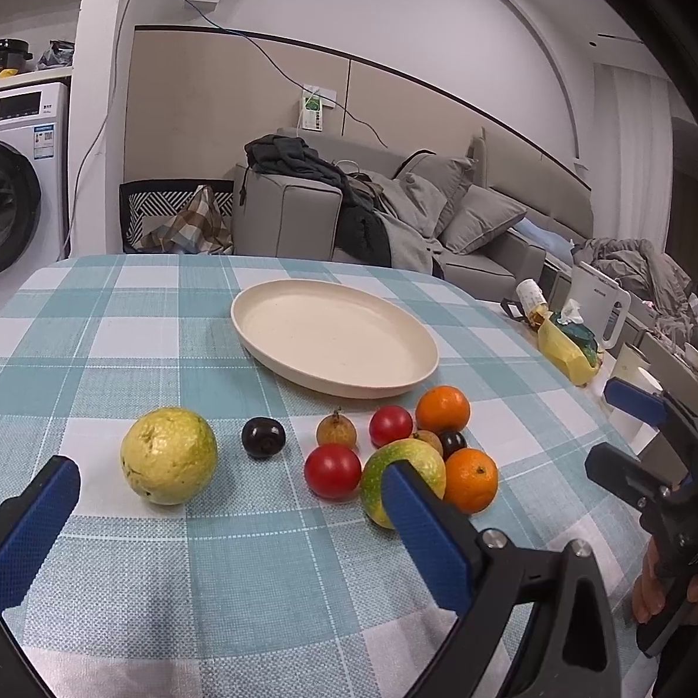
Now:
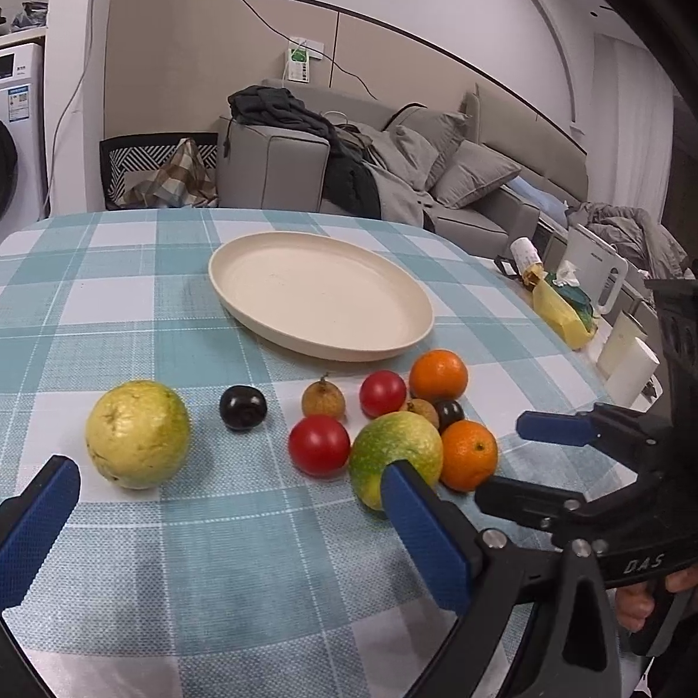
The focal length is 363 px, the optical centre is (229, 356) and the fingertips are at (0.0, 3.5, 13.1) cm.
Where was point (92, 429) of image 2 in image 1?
[128, 448]
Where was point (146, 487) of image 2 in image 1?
[174, 503]
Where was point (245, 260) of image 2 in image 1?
[264, 305]
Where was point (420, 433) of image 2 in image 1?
[424, 455]
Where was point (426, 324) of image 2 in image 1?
[431, 364]
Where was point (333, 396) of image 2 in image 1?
[345, 427]
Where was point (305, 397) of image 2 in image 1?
[320, 429]
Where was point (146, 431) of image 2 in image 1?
[180, 450]
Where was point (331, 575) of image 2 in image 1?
[343, 587]
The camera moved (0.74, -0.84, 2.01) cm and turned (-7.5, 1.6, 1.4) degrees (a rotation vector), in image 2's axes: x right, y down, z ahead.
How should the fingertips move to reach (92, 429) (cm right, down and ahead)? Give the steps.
In image 1: (128, 448)
Lens distortion: too large to triangulate
Estimated depth ~ 14.4 cm
Right of the camera ~ -5.8 cm
Down from the camera ~ 3.1 cm
Offset = (right, down, depth) - fingertips = (-5.8, 3.1, 14.4) - (0.0, 3.5, 13.1) = (-5.8, -0.4, 1.3) cm
Between the fingers? no
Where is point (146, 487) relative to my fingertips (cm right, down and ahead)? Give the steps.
In image 1: (174, 503)
Lens distortion: small
Without the rotation = (174, 503) rotated by (7.5, -1.6, -1.4) degrees = (169, 452)
Disparity in y = 452 - 487 = -35 px
Pixels from centre = 452 - 356 = 96 px
Depth = (focal length * move down - pixels from centre * move ahead) / disparity = (363 * (-0.84) - 96 * 2.01) / (-35) = (-304.92 - 192.96) / (-35) = -497.88 / (-35) = 14.2 cm
Right of the camera ~ -3.5 cm
Down from the camera ~ 5.5 cm
Offset = (right, down, depth) - fingertips = (-3.5, 5.5, 14.2) - (0.0, 3.5, 13.1) = (-3.5, 2.0, 1.1) cm
Between the fingers? no
